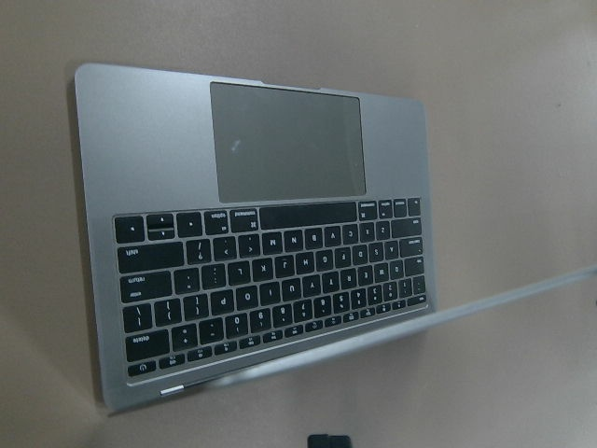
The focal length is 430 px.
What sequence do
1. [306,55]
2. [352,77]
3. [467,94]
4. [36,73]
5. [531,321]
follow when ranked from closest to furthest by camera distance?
1. [36,73]
2. [306,55]
3. [352,77]
4. [467,94]
5. [531,321]

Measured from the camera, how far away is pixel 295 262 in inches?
13.26

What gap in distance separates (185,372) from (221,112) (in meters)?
0.180

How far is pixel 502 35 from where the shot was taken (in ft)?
1.661

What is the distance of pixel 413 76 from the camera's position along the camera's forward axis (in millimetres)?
425

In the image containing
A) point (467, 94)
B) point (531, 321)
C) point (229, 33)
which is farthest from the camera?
point (531, 321)

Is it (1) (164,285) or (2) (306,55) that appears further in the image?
(2) (306,55)

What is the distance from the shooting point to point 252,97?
31.9cm

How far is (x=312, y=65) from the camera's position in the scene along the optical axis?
360mm

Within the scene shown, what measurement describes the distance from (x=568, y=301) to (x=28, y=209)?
627 mm

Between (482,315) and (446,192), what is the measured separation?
0.481 feet

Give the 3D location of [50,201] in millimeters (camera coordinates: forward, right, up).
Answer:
(256, -146, 15)

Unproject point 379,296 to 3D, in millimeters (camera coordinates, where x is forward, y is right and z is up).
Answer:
(385, 71, -62)

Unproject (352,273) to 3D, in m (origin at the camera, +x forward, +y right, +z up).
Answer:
(0.368, 0.045, -0.039)

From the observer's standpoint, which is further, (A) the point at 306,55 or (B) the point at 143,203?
(A) the point at 306,55

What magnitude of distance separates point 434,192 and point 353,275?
0.453ft

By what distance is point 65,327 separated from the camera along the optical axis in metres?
0.260

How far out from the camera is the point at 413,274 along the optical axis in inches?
16.13

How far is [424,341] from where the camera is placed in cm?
43.0

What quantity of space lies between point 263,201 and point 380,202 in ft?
0.385

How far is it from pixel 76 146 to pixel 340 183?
0.198 metres

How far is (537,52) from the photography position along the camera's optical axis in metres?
0.547

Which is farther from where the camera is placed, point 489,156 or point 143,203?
point 489,156
